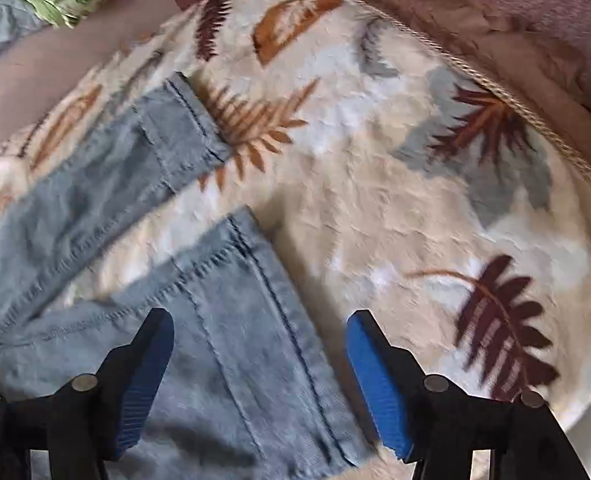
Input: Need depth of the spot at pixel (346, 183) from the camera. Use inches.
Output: Somewhere near 9 inches.
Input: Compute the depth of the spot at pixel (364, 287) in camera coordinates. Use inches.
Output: Somewhere near 8 inches.
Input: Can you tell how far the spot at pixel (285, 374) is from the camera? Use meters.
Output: I'd estimate 0.19 meters.
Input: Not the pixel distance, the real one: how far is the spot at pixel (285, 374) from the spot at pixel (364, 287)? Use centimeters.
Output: The distance is about 7 centimeters.
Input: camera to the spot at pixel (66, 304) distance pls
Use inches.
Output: 10 inches from the camera.
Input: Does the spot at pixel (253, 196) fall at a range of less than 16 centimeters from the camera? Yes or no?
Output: no
